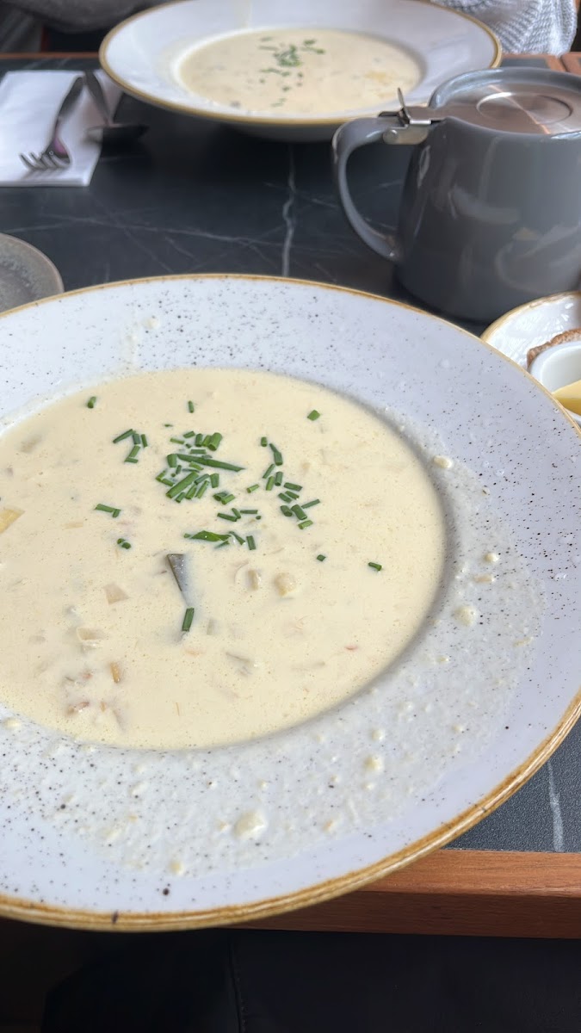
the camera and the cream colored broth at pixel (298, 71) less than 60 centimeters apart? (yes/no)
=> No.
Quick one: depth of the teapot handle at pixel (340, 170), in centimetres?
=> 81.7 centimeters.
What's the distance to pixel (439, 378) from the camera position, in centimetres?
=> 72.1 centimeters.
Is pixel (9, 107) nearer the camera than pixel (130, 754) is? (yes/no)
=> No.
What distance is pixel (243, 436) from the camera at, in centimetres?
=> 71.8 centimeters.
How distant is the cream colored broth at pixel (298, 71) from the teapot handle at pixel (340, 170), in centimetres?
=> 26.6 centimeters.
